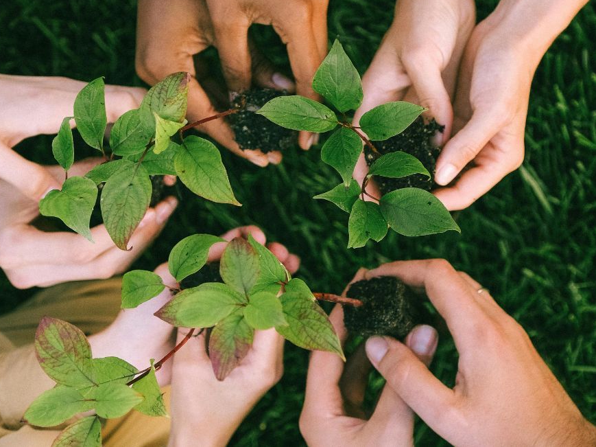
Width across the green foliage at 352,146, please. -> 3.2in
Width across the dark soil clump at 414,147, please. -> 1.9in
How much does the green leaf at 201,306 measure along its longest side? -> 1.9in
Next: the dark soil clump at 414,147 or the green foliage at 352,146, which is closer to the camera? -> the green foliage
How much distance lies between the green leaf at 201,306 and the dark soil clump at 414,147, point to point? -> 8.4in
